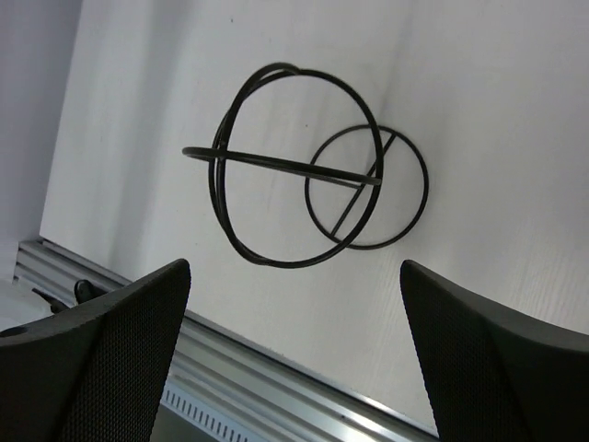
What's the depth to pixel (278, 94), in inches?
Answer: From where the picture was taken, pixel (278, 94) is about 18.4 inches away.
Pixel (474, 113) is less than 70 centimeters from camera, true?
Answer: Yes.
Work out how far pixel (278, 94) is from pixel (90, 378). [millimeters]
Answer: The vector from pixel (278, 94) to pixel (90, 378) has a length of 437 millimeters.
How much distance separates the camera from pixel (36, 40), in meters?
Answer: The camera sees pixel (36, 40) at a depth of 0.640 meters.
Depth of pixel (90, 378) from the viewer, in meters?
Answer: From the viewpoint of this photo, pixel (90, 378) is 0.079 meters away.
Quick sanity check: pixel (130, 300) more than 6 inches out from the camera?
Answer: No.
